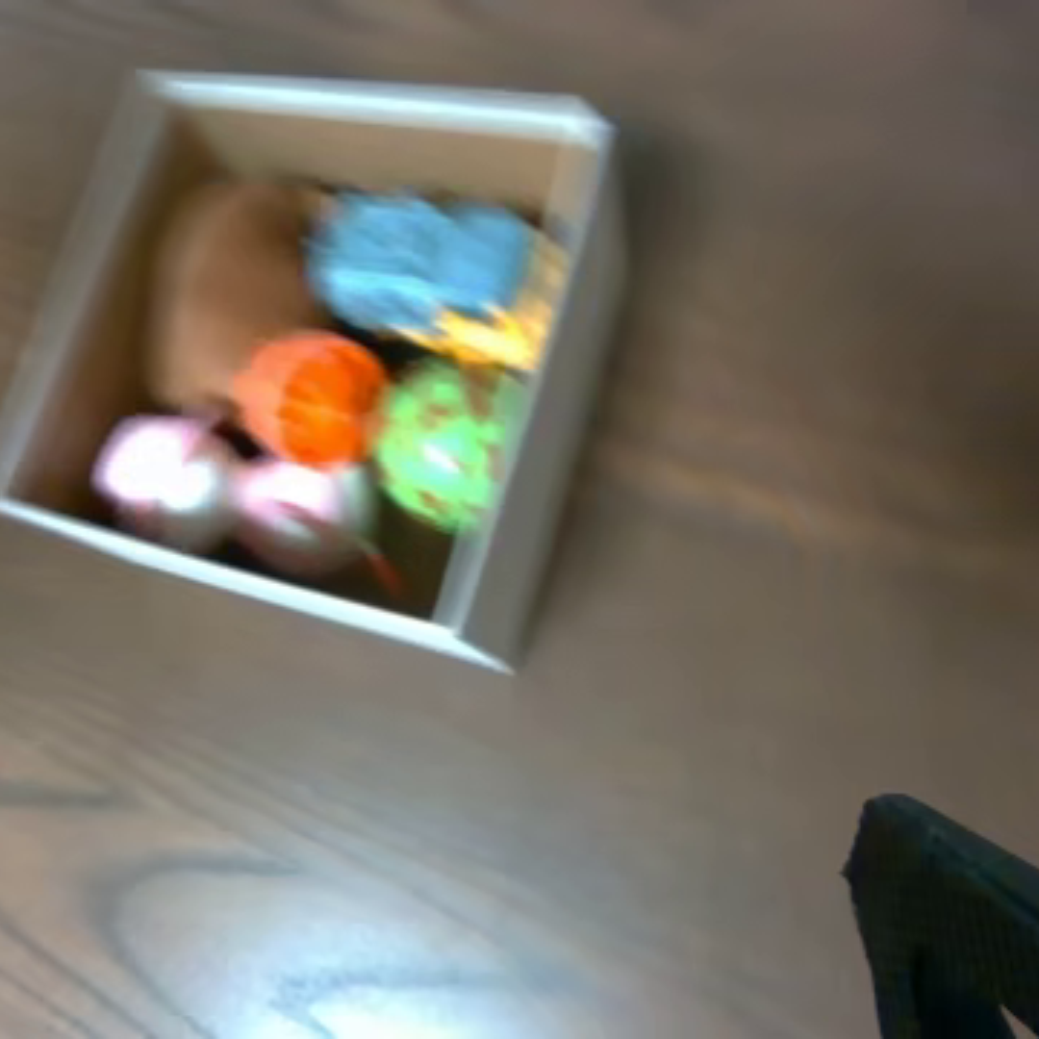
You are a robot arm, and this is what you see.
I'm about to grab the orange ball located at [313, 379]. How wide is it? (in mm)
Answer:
Maybe 52 mm.
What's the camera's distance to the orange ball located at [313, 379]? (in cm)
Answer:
34.6 cm, roughly.
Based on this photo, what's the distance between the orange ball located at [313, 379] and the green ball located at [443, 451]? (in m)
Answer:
They're about 0.055 m apart.
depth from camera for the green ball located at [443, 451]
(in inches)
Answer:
Maybe 13.3 in.
